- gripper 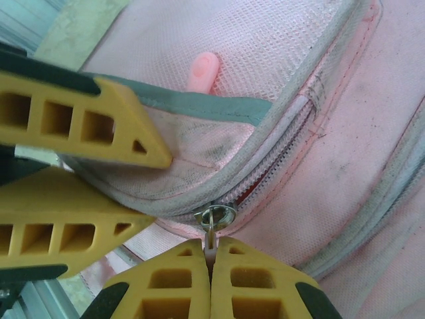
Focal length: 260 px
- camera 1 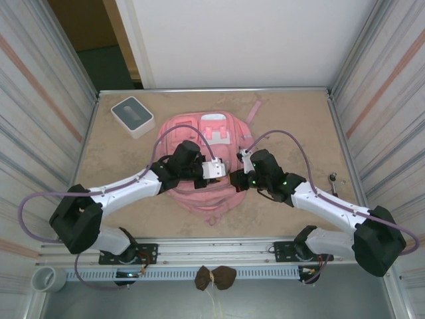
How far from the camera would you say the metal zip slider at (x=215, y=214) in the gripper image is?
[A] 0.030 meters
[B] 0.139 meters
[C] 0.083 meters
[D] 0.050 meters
[C]
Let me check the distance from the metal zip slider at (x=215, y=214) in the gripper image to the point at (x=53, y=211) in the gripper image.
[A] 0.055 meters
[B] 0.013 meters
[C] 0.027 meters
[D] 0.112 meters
[A]
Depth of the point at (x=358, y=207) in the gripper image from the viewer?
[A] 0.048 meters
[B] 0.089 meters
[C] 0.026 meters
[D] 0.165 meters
[B]
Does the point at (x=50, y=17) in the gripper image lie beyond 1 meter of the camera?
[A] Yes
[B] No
[B]
